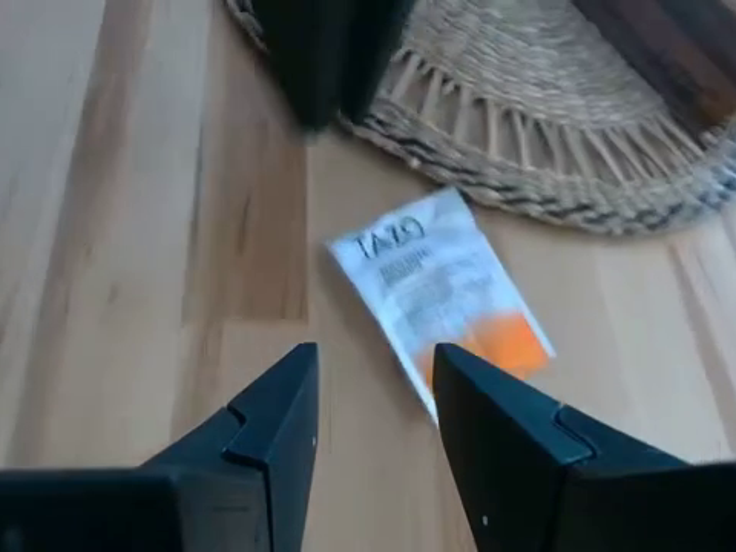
Q1. What's the z-distance of pixel x=69, y=282 from the camera? In inches, please. Leave out the unit.
A1. 6.1

Q2. Estimate the camera's range to pixel x=511, y=247. In inches, please. Leave out the unit.
A2. 8.6

Q3. In this picture, how far from the camera is pixel x=427, y=206? In inches, please. Leave out the unit.
A3. 8.3

Q4. please estimate depth for pixel x=529, y=101
In inches, please. Leave out the unit.
A4. 10.0

